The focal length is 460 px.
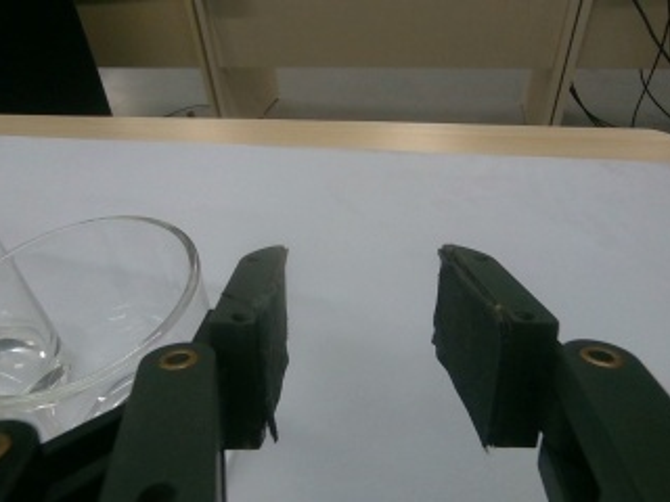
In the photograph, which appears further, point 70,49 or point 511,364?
point 70,49

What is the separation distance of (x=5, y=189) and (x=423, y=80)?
2274 mm

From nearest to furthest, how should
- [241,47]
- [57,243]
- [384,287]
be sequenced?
[57,243] < [384,287] < [241,47]

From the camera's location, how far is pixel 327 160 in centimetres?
35.6

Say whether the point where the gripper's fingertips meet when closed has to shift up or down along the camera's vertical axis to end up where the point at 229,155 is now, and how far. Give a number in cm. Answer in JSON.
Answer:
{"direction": "up", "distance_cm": 8.6}

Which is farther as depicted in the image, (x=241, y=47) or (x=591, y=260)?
(x=241, y=47)

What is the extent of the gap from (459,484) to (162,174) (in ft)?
0.99

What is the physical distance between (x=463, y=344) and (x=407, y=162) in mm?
274

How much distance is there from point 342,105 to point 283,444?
7.013 ft

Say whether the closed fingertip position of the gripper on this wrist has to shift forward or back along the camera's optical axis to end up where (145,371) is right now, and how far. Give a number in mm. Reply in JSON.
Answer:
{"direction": "back", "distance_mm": 47}

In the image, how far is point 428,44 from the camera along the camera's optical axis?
57.78 inches

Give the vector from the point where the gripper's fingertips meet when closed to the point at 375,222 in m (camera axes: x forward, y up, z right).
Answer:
(0.174, 0.024, 0.020)

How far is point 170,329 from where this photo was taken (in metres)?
0.11

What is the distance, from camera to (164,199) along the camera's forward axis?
1.069 ft

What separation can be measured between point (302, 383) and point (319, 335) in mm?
28

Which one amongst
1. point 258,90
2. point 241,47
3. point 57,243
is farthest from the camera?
point 258,90

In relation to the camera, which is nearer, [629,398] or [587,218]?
[629,398]

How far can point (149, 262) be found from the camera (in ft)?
0.51

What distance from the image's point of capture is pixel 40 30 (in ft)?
3.92

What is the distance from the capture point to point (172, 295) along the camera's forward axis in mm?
156

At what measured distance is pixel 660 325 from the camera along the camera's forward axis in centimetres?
21.1

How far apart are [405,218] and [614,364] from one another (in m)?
0.23

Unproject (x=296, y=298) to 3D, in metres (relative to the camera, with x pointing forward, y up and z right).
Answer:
(0.238, -0.025, -0.020)

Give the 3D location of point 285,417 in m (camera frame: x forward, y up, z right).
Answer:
(0.185, -0.068, -0.020)

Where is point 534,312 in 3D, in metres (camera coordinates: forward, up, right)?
(0.072, -0.010, 0.031)

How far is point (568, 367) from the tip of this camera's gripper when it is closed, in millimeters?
55

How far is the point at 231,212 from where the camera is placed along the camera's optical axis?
0.31 meters
